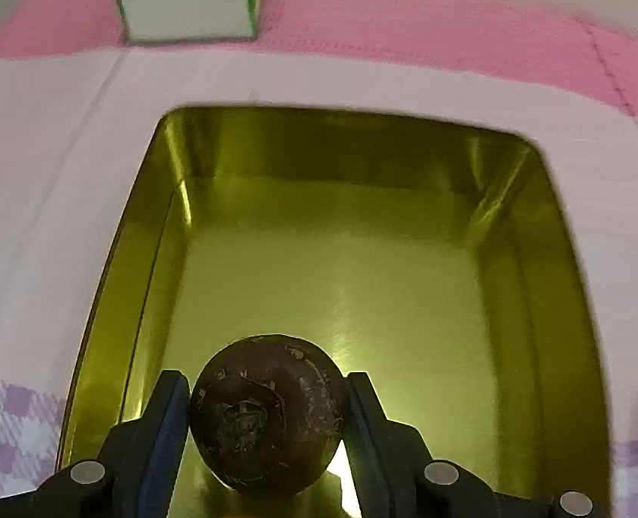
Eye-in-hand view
pixel (x=175, y=198) observed depth (millimeters) = 213
pixel (x=561, y=318) camera distance (millimeters) = 171
viewer distance to pixel (x=469, y=245) (millimeters) = 221
